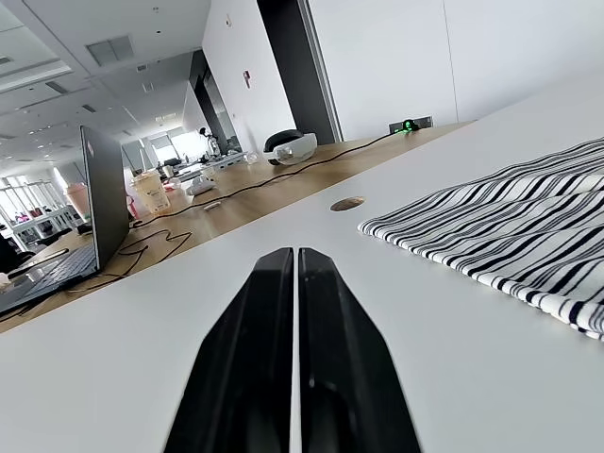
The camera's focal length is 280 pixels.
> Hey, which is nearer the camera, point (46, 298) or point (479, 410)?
point (479, 410)
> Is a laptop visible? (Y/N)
Y
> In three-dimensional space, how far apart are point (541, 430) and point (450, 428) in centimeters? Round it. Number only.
3
